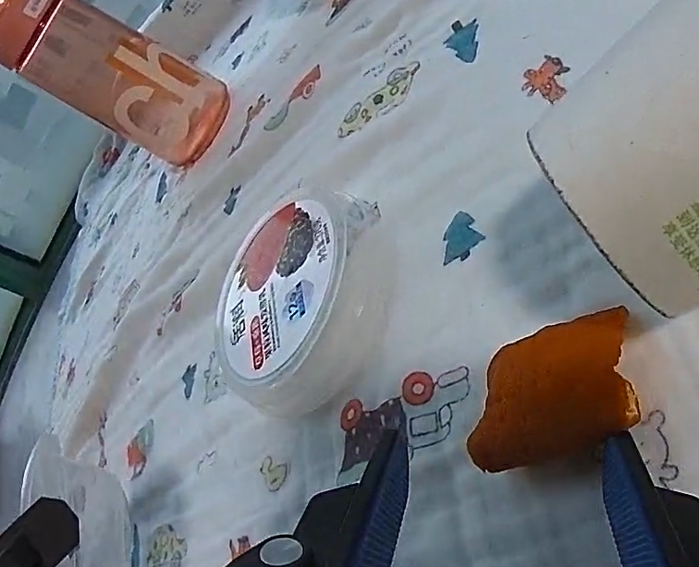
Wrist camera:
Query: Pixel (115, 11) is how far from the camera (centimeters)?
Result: 56.9
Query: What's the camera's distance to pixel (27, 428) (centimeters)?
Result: 68.4
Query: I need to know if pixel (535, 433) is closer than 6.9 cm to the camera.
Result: no
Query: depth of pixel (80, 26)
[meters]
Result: 0.336
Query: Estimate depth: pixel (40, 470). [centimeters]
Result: 17.1
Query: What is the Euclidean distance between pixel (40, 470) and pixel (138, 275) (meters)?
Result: 0.269
